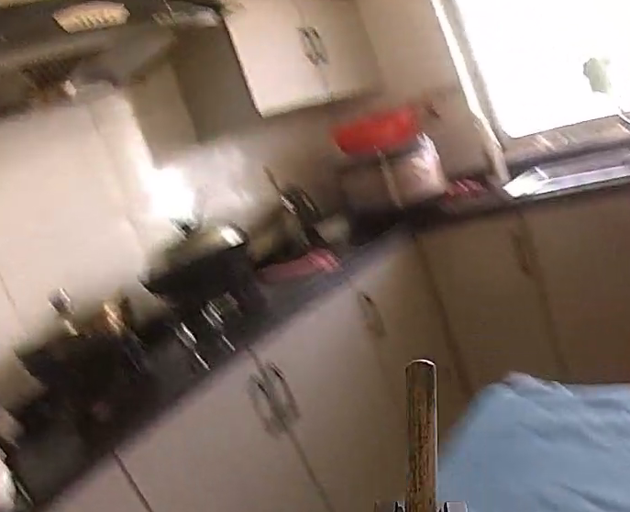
[request] Find the real distance, not the image one, between the spot at (513, 315) and the spot at (184, 208). (in metres)
[reply] around 1.08 m
[request] Based on this photo, what's the distance between the spot at (318, 256) and the spot at (107, 416)? (in metres)
[reply] around 0.78 m
[request] Are the camera and the spot at (107, 416) separated by more than 0.5 m?
[reply] yep
